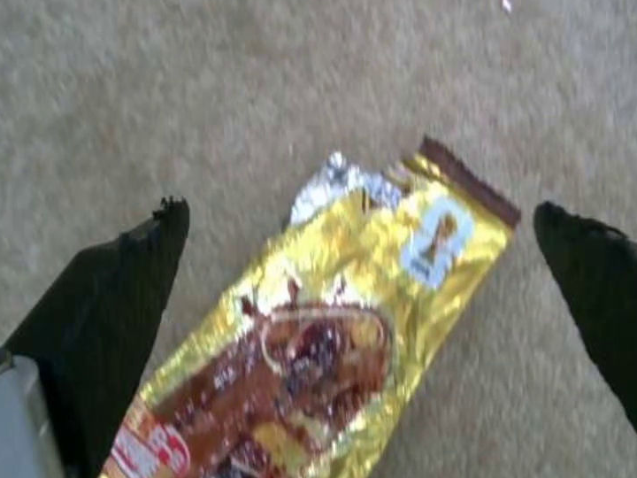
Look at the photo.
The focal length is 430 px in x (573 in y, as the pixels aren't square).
what depth is the wrapper at 320,324 at
Give it in metres. Format: JSON
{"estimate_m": 0.161}
Going by depth from the camera, is the point at 334,456 the nearer one relative to the carpet at 81,30? Format: JSON
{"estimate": true}
Please report the distance between the lens and the point at 161,348. Give it in metres. Format: JSON
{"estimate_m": 0.161}
Is the point at 434,134 less than 0.3 m away from where the picture was taken? Format: JSON
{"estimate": true}
What's the camera's distance to the point at 59,96? Give it in metres. Format: JSON
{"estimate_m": 0.185}
quick q: the point at 422,332 farther from cam than the point at 236,77? Format: JSON
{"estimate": false}
